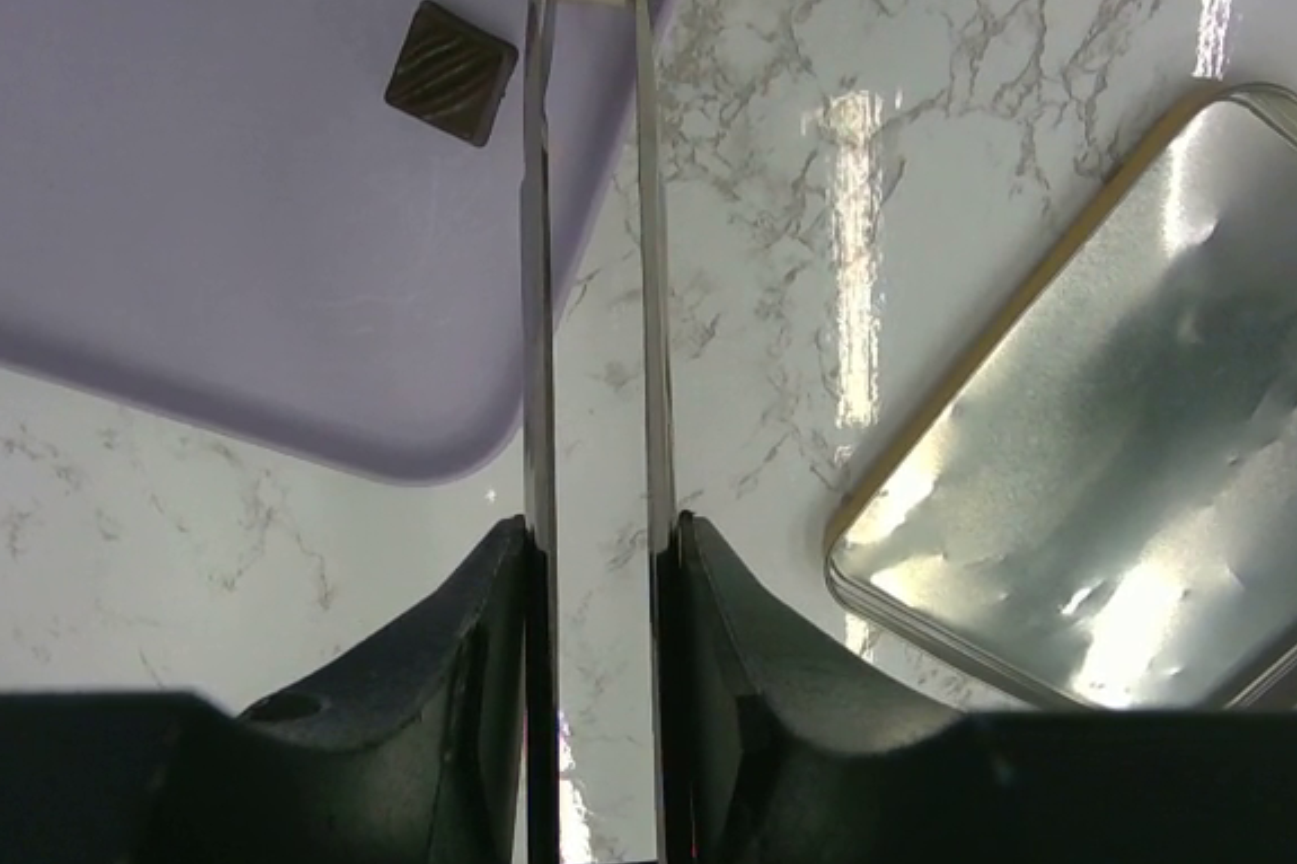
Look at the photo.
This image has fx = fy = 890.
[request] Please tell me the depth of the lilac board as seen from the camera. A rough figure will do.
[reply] about 0.23 m
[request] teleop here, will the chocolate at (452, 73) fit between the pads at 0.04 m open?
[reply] yes
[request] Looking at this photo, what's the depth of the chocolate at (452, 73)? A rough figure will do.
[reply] about 0.21 m
